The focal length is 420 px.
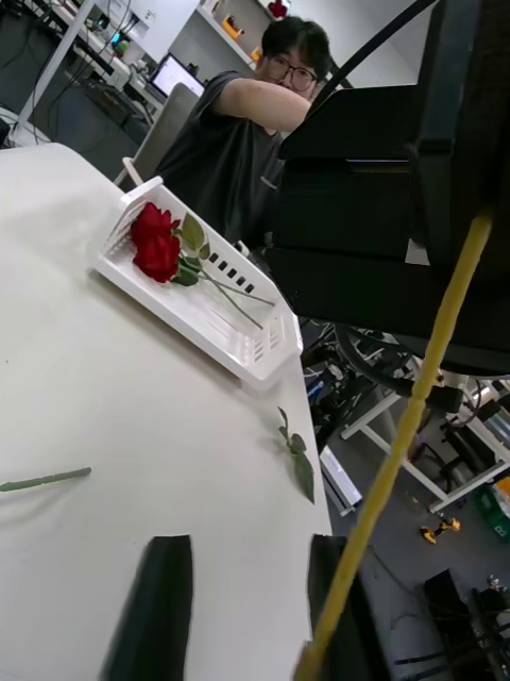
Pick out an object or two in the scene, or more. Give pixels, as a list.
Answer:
- thin yellow-green stem (401, 447)

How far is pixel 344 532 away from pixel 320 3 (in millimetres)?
4530

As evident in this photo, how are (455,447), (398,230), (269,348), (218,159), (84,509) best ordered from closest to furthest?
(398,230) → (84,509) → (269,348) → (218,159) → (455,447)

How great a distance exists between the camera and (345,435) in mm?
2934

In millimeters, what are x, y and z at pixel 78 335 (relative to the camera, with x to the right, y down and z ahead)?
(-212, -6, 506)

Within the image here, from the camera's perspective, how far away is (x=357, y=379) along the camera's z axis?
1.045 metres

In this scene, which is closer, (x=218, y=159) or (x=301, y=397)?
(x=301, y=397)

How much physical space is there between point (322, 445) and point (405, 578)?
1575 millimetres

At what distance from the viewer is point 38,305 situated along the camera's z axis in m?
0.494

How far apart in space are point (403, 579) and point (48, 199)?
8.193ft

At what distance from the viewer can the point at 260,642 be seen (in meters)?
0.390

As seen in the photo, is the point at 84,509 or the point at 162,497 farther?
the point at 162,497

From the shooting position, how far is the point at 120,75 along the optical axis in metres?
2.372

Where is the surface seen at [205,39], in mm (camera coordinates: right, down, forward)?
(-521, -3328, 4561)

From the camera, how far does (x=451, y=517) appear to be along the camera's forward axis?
3.369 meters

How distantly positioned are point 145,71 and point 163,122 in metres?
1.631

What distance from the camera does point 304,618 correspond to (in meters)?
0.451

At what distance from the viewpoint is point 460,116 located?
0.205 ft
